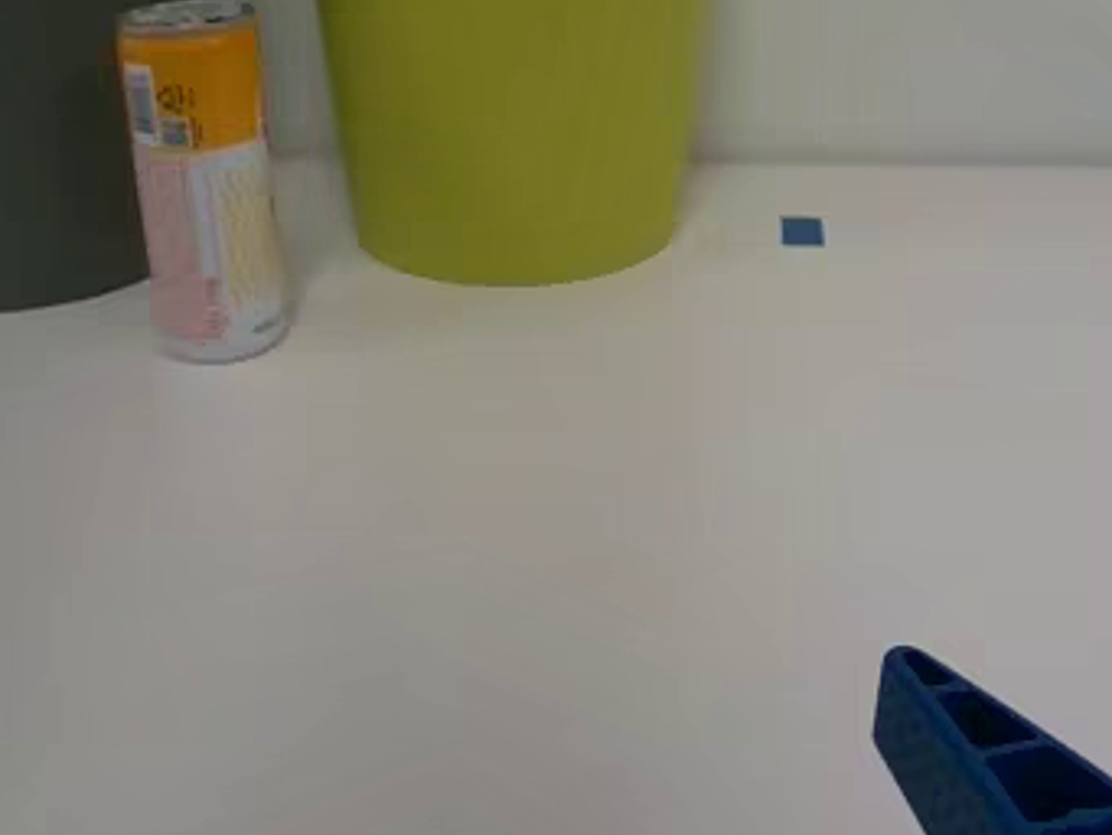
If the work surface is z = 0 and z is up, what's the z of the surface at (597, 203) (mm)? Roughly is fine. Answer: 34 millimetres.
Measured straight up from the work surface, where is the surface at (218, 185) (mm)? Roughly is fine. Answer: 74 millimetres.
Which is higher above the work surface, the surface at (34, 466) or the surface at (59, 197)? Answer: The surface at (59, 197).
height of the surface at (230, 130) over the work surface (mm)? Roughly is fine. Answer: 93 millimetres.
